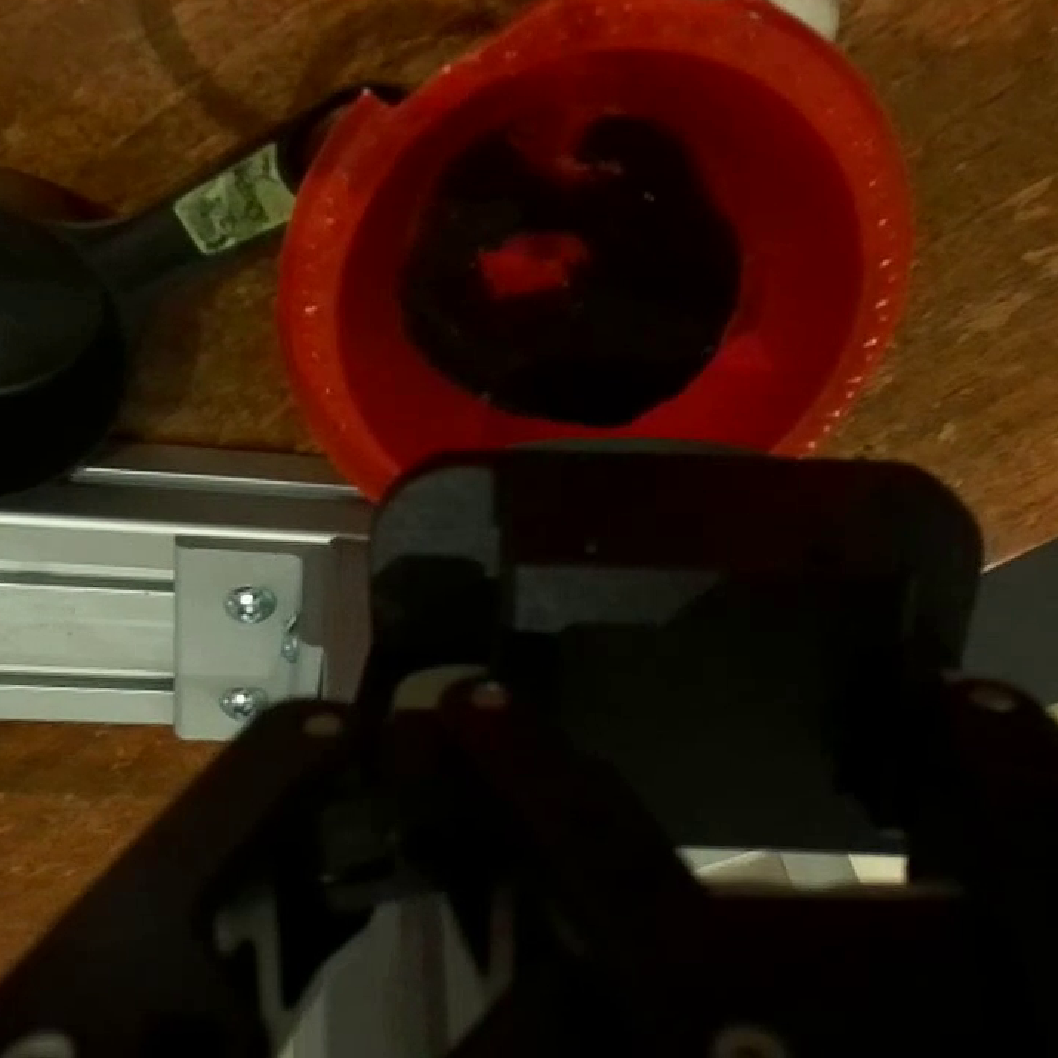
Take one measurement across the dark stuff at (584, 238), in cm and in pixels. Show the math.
Physical size ~ 8.4 cm
Endpoints: (525, 416), (625, 115)
Size in the image = sqrt((625 - 525)**2 + (416 - 115)**2) = 317 px
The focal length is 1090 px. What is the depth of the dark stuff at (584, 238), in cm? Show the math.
Depth = focal length * physical size / size in the image = 1090 * 8.4 / 317 = 28.9 cm
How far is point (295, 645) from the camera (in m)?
0.287
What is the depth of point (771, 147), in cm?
25.5
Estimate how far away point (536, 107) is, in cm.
26.7
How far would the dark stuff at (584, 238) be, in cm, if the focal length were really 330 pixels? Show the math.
Depth = focal length * physical size / size in the image = 330 * 8.4 / 317 = 8.7 cm
